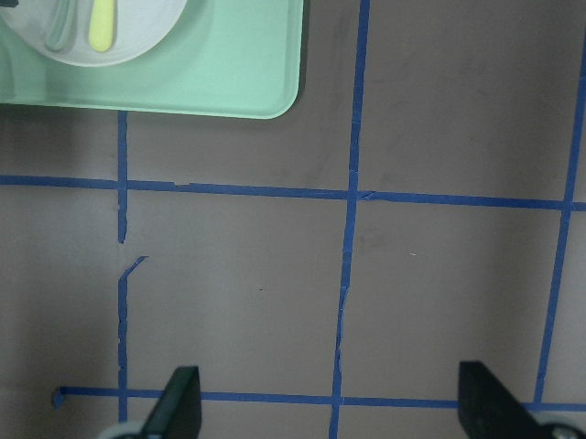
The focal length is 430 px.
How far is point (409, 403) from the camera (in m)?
0.486
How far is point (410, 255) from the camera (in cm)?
46.3
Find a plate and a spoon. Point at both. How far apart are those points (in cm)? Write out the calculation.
Plate: at (143, 20), depth ≈ 42.1 cm
Spoon: at (103, 18), depth ≈ 41.6 cm
Difference in the image plane ≈ 3.8 cm
Depth difference = 42.1 - 41.6 = 0.5 cm
Total distance = √(difference in the image plane² + depth difference²) = √(3.8² + 0.5²) = 3.8 cm
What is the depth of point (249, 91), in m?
0.434
